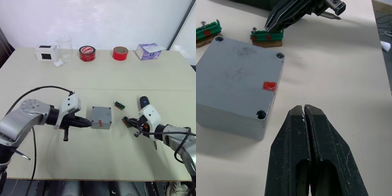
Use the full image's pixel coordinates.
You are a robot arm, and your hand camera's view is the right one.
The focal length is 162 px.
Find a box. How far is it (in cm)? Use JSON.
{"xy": [231, 102], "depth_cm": 12.4}
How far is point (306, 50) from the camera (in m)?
0.24
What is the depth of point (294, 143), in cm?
6.4
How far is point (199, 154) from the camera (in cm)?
14.2
